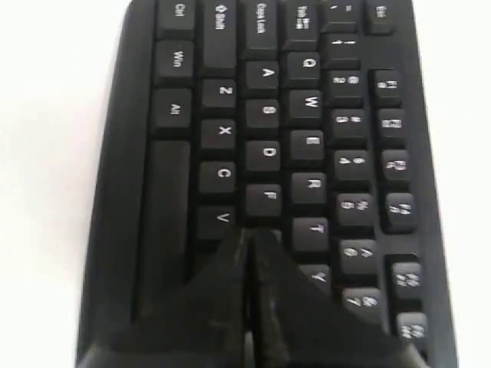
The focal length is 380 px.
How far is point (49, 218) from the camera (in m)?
0.16
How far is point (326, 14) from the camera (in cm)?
18.2
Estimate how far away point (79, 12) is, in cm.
18.8
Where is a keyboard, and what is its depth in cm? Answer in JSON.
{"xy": [273, 114], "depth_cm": 16.5}
